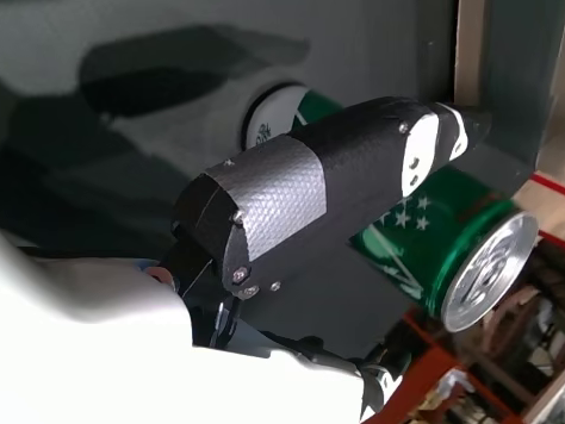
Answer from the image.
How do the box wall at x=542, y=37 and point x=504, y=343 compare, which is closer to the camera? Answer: box wall at x=542, y=37
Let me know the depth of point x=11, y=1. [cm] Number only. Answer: 15.0
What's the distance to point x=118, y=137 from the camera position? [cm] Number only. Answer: 19.5
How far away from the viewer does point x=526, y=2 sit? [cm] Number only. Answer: 23.2
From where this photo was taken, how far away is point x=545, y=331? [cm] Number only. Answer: 224.5
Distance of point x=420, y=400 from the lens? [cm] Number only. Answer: 141.6
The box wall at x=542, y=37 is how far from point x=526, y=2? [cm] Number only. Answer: 2.0
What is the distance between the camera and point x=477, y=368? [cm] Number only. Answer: 205.6
